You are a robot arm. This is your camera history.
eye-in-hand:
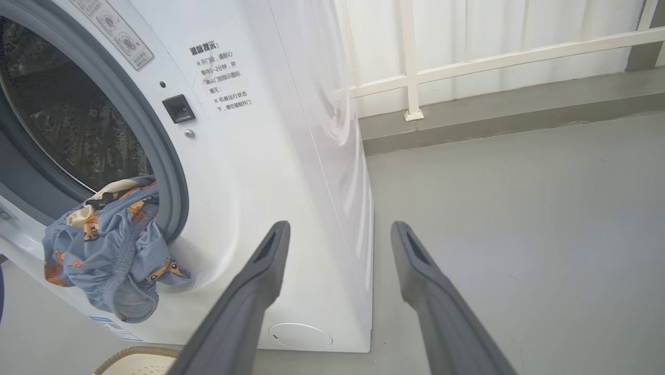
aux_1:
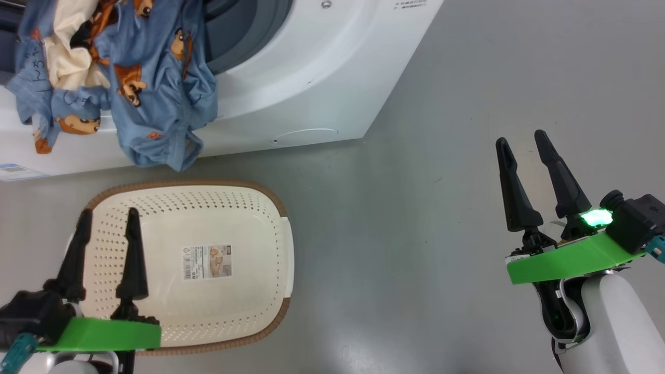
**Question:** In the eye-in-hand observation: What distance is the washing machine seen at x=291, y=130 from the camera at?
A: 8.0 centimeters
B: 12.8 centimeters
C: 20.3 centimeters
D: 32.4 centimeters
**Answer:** C

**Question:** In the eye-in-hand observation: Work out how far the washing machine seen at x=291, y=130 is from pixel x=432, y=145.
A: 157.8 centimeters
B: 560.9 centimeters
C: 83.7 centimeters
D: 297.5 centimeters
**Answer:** C

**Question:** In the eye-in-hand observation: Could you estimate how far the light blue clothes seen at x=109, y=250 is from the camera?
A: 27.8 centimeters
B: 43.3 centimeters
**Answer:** A

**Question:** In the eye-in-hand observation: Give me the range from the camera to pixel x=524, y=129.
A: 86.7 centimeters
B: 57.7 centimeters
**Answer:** A

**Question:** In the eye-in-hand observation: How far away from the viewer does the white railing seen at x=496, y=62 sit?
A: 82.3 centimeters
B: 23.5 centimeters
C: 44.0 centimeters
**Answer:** A

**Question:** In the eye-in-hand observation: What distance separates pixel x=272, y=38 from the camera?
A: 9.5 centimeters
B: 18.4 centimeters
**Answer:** B

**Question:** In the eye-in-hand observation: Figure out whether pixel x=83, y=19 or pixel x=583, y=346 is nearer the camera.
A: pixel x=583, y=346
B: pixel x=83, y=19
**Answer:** B

